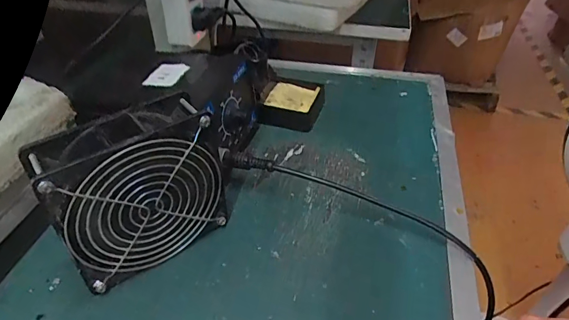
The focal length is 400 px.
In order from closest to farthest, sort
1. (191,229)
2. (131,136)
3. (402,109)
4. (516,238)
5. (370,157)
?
(131,136)
(191,229)
(370,157)
(402,109)
(516,238)

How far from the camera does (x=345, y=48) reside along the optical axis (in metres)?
0.745

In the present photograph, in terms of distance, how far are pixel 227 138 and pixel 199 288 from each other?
14.4 centimetres

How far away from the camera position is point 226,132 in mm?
393

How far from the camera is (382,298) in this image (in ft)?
0.995

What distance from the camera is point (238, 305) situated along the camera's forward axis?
0.299m

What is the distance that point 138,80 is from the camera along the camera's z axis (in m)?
0.377

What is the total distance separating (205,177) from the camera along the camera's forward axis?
1.013 ft

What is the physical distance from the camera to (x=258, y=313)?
29.4 cm

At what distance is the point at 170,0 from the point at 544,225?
1376 millimetres

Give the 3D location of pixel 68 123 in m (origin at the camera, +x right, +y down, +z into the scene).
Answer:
(-0.185, -0.031, 0.347)

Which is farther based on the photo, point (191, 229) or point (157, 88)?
point (157, 88)

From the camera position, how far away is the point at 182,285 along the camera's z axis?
1.027 feet

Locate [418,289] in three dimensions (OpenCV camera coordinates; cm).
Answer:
(10.3, 10.0, 31.0)

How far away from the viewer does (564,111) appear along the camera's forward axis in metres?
1.858

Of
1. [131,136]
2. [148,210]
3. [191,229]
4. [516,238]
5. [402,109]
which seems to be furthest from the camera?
[516,238]

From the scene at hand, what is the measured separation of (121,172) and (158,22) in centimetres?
34.0

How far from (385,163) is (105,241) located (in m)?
0.273

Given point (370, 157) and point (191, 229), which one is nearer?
point (191, 229)

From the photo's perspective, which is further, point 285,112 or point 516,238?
point 516,238

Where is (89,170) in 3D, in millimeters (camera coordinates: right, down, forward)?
(-119, 6, 246)

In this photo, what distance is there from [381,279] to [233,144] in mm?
190

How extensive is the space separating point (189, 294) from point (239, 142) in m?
0.165
